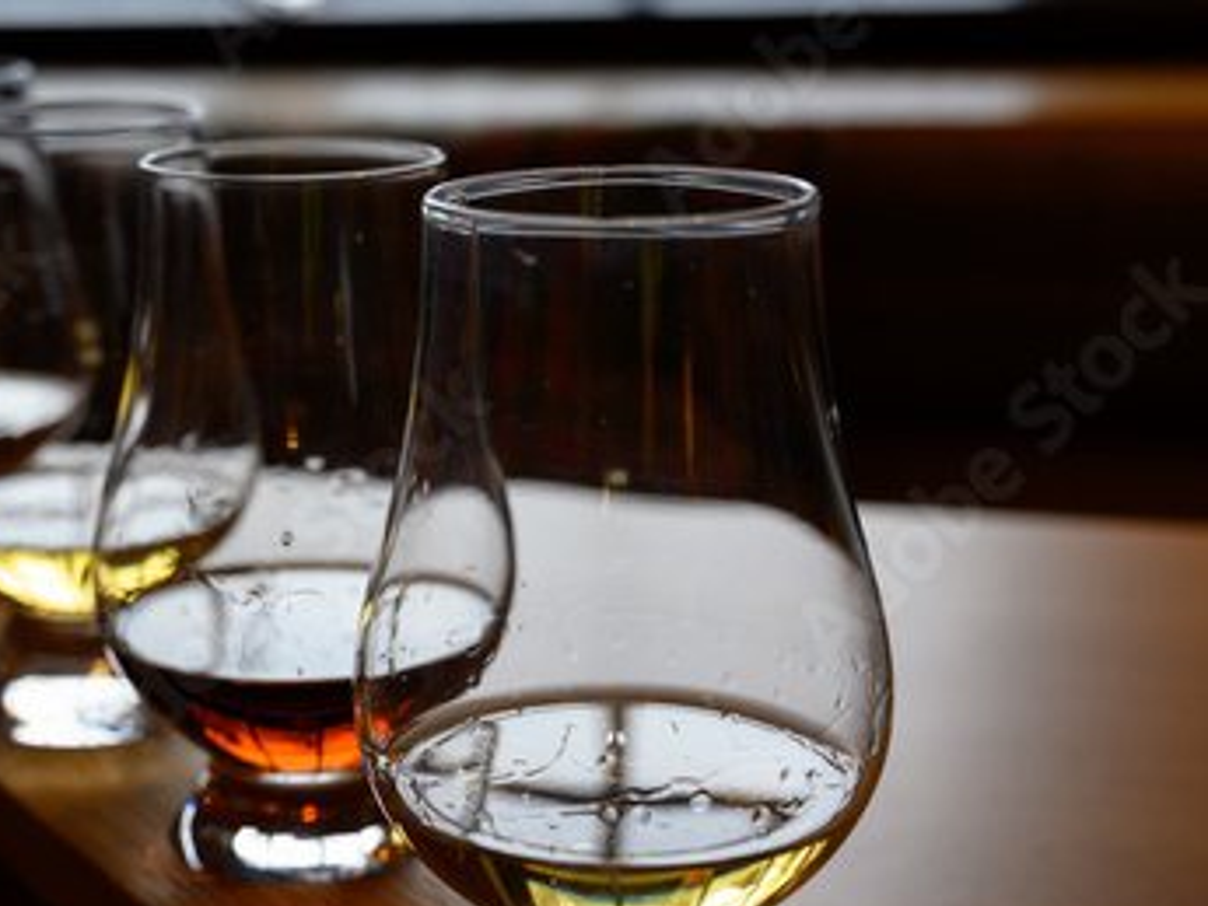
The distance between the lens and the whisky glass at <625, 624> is 17 inches.
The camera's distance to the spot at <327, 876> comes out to 20 inches.
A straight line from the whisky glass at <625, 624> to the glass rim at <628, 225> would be 2 inches long.
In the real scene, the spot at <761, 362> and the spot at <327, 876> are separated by 5 inches, point to point.
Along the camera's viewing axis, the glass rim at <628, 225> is 16 inches out.
